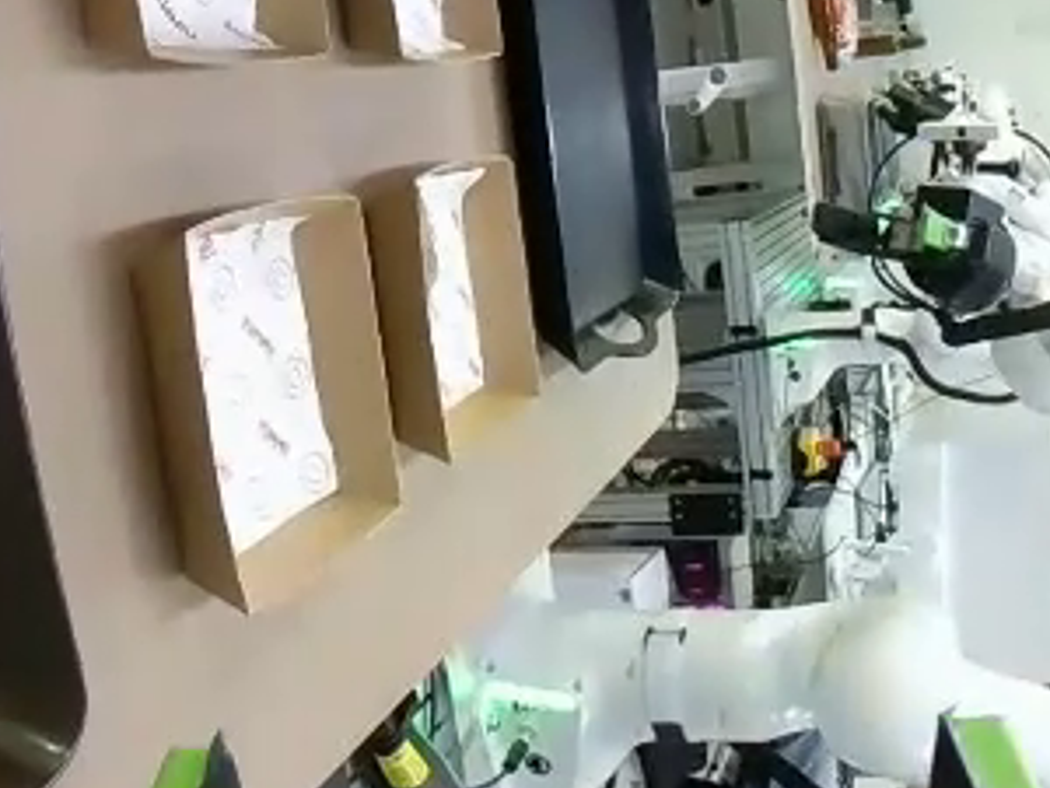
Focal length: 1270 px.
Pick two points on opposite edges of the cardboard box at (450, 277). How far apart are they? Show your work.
Physical span ≈ 14.6 cm
Edge pixels: (436, 168), (472, 439)
Span in pixels = √((472 − 436)² + (439 − 168)²) = 273 px
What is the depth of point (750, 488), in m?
2.65
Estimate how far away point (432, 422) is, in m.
0.62
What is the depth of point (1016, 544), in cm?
259.2
